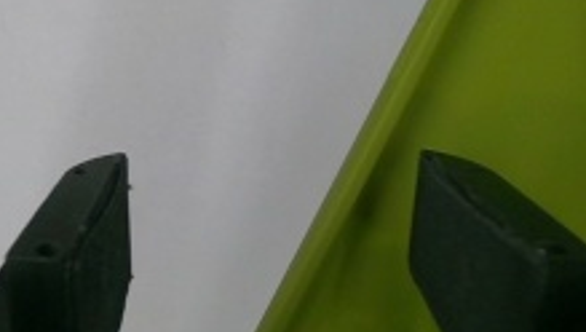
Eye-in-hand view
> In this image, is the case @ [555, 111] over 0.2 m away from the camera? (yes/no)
No.
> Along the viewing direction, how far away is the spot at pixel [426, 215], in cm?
9.6 cm.
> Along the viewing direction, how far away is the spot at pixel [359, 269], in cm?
12.5 cm.
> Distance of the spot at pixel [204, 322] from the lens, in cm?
24.4 cm.
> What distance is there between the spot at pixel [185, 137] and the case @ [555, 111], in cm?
17.3 cm.
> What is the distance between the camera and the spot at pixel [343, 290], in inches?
4.9 in.
